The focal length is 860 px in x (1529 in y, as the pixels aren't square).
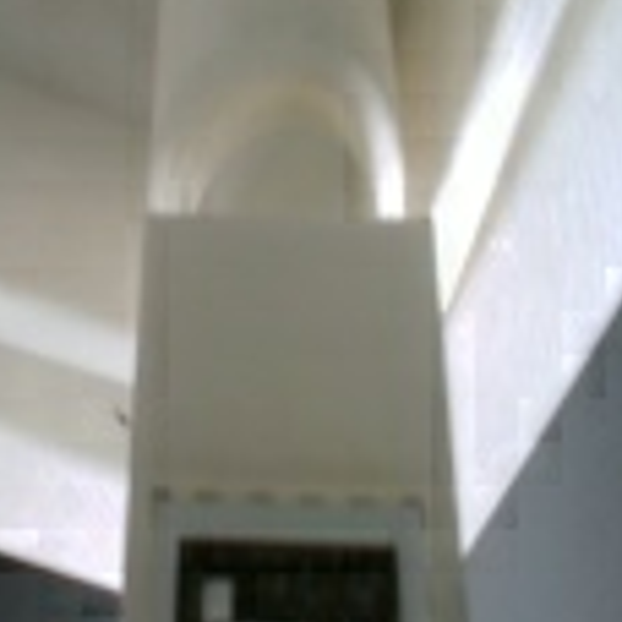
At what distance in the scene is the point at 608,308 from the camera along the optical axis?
12.2cm

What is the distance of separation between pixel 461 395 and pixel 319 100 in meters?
0.047

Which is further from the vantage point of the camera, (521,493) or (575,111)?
(521,493)

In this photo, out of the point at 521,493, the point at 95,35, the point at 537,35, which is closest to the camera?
the point at 537,35

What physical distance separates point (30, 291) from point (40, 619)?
0.102 metres

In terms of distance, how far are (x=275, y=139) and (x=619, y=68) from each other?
4.2 cm

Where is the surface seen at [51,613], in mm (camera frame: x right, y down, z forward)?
(-62, 41, 200)

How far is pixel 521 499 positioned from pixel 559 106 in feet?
0.300

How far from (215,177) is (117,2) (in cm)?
4.0

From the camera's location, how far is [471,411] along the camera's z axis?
131mm

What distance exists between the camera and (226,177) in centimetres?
9.2

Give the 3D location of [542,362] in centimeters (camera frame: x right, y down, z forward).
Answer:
(3.3, 0.4, 12.7)

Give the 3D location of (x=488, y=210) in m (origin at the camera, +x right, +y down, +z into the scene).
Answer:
(0.023, -0.007, 0.114)

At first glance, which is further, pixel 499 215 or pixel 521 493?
pixel 521 493

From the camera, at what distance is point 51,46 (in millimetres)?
125

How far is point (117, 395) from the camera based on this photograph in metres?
0.134

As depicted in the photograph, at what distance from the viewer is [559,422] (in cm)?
17.9

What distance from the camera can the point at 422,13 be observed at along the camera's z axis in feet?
0.396

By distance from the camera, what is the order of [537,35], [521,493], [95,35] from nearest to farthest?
[537,35]
[95,35]
[521,493]

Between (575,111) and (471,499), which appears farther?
(471,499)

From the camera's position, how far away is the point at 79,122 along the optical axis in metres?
0.127

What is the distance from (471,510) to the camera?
14.1cm

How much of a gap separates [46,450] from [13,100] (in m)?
0.030
